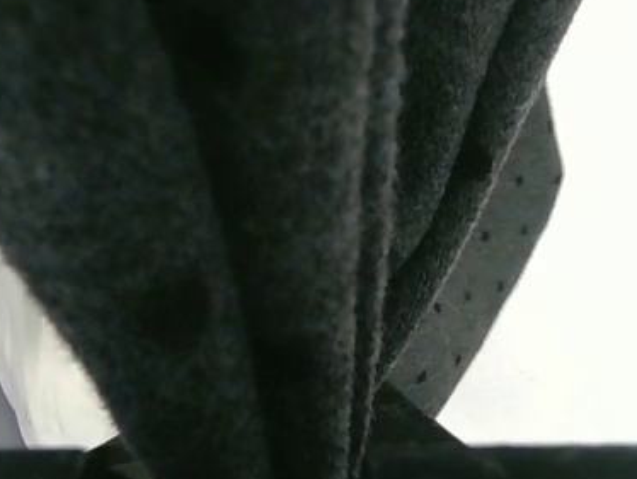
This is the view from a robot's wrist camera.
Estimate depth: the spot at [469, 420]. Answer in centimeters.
33.1 cm.
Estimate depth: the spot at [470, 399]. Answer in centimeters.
32.7 cm.
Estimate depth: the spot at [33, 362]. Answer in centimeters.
23.6 cm.
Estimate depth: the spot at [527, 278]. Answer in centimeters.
30.5 cm.
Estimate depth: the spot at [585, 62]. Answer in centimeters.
27.4 cm.
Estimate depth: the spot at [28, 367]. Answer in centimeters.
23.7 cm.
